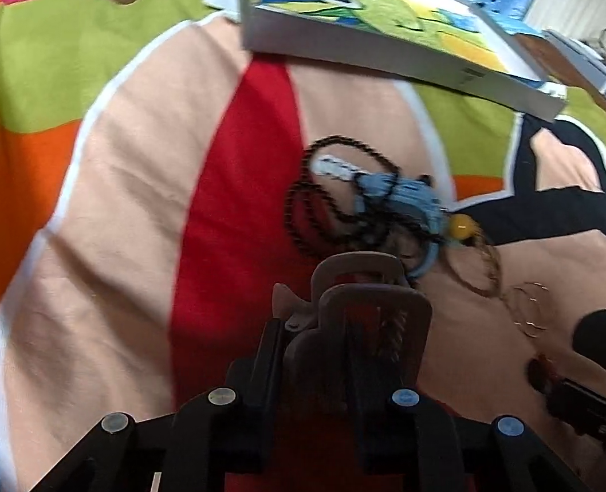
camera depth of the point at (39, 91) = 7.4 inches.
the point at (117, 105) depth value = 7.2 inches.
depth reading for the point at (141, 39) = 8.0 inches.
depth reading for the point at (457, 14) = 15.4 inches.
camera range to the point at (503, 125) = 10.7 inches.
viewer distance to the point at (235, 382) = 3.5 inches.
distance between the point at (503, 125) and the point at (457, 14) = 10.1 inches.
